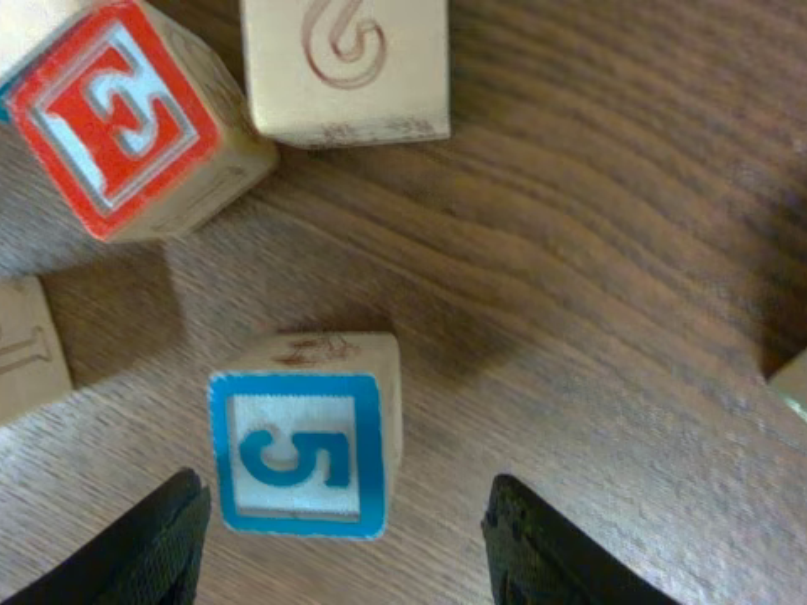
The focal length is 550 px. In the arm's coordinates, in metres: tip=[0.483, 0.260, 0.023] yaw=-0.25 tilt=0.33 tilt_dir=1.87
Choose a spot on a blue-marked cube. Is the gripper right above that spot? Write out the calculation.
Blue-marked cube: at (305, 397)
Where the gripper would land: (342, 501)
Offset right in the picture ≈ -0.006 m
Offset up in the picture ≈ 0.019 m
Picture right, in the arm's axes = (cos(yaw), sin(yaw)) = (cos(-0.25), sin(-0.25)) = (0.969, -0.247)
Picture up, in the arm's axes = (-sin(yaw), cos(yaw)) = (0.247, 0.969)
Move = offset right × picture right + offset up × picture up = -0.006 × (0.969, -0.247) + 0.019 × (0.247, 0.969) = (-0.001, 0.020) m
Target = tip + move = (0.483, 0.260) + (-0.001, 0.020) = (0.482, 0.280) m
Length of the move = √((-0.001)² + 0.020²) = 0.02002 m
Lined up (within 0.02 m)? 0.02002 ≥ 0.02, so no
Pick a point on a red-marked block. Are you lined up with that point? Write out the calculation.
Red-marked block: at (130, 115)
Where the gripper would land: (342, 501)
Offset right in the picture ≈ -0.035 m
Offset up in the picture ≈ 0.065 m
Picture right, in the arm's axes = (cos(yaw), sin(yaw)) = (cos(-0.25), sin(-0.25)) = (0.969, -0.247)
Picture up, in the arm's axes = (-sin(yaw), cos(yaw)) = (0.247, 0.969)
Move = offset right × picture right + offset up × picture up = -0.035 × (0.969, -0.247) + 0.065 × (0.247, 0.969) = (-0.018, 0.072) m
Target = tip + move = (0.483, 0.260) + (-0.018, 0.072) = (0.465, 0.332) m
Length of the move = √((-0.018)² + 0.072²) = 0.074 m
Lined up (within 0.02 m)? 0.074 ≥ 0.02, so no
